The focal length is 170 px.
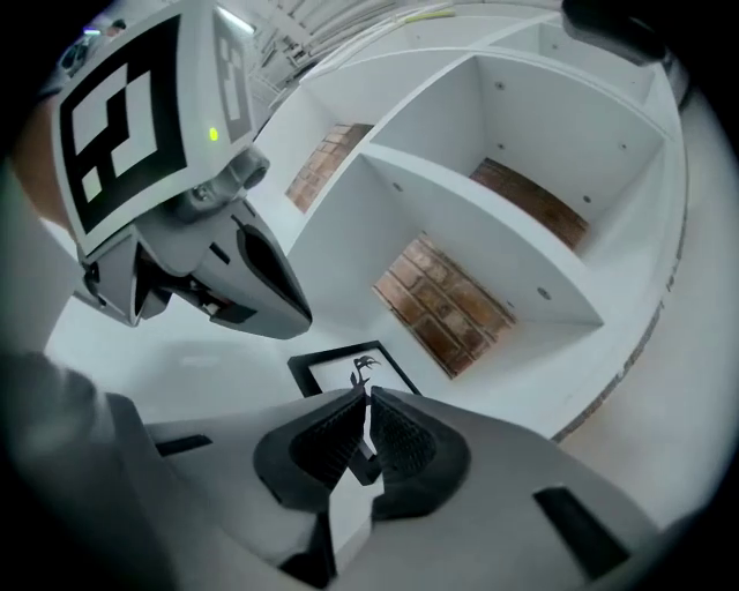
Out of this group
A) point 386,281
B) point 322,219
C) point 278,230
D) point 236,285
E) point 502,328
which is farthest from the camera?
point 278,230

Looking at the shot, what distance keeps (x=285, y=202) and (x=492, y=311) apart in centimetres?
98.9

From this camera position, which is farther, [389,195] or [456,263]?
[456,263]

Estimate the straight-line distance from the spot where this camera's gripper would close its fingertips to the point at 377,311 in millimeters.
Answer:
433

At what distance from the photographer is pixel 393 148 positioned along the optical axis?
0.253 metres

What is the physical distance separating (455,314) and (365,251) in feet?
0.948

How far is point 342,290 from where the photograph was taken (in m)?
0.441

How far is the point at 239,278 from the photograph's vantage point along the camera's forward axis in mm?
79

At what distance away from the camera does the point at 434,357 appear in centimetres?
45.3

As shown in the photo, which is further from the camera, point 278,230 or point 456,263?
point 278,230

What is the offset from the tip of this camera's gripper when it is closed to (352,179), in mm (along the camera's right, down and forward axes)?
(-23, -247, 151)

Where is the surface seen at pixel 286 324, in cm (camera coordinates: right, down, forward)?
(-6.0, 2.0, 11.7)

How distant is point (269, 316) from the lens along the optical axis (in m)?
0.102

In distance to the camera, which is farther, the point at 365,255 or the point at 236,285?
the point at 365,255

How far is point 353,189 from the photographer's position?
27.1cm

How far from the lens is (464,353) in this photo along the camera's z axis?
0.421m

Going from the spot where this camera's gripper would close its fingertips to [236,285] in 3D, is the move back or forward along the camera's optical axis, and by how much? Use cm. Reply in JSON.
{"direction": "back", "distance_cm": 3.0}

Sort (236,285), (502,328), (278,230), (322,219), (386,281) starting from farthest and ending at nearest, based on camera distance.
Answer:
(278,230)
(386,281)
(502,328)
(322,219)
(236,285)

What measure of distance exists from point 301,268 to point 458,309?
398 mm

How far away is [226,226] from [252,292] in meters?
0.041

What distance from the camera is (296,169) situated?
68.9 cm

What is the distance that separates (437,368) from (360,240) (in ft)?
1.271

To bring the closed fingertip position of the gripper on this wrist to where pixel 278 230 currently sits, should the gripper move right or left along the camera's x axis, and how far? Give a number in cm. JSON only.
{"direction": "left", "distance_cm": 44.2}

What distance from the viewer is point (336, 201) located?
0.270m

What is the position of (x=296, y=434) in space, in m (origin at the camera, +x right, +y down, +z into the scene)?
(-0.026, 0.049, 0.049)

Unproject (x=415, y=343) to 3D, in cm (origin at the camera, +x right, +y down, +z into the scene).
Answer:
(12.5, 13.4, 48.0)

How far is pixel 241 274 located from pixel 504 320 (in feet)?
1.708
